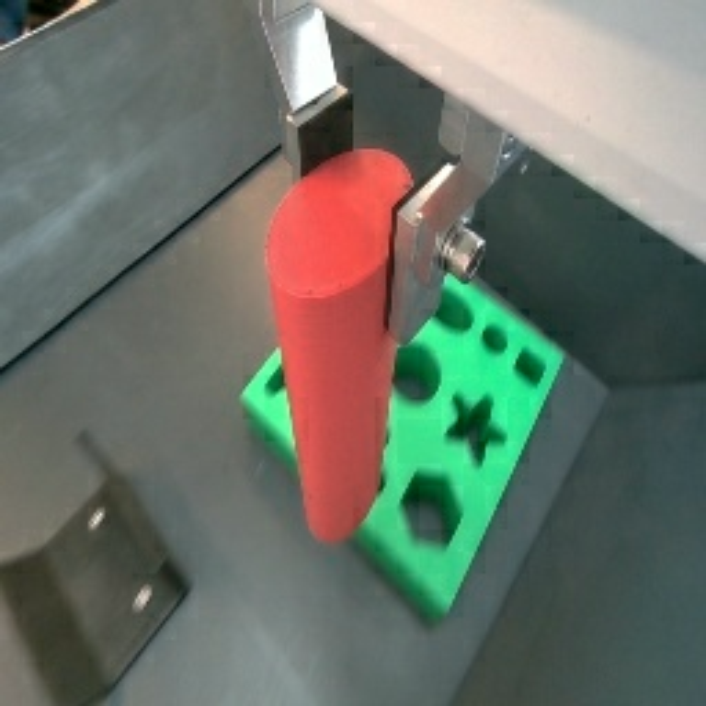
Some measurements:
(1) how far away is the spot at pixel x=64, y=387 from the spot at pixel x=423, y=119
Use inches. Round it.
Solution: 18 in
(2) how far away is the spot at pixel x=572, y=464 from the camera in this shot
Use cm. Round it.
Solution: 44 cm
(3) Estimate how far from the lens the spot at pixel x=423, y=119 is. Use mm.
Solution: 512 mm
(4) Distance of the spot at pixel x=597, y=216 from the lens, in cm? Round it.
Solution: 42 cm
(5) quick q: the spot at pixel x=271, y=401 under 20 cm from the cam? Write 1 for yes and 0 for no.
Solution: 0
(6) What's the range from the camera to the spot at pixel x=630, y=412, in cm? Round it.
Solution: 44 cm
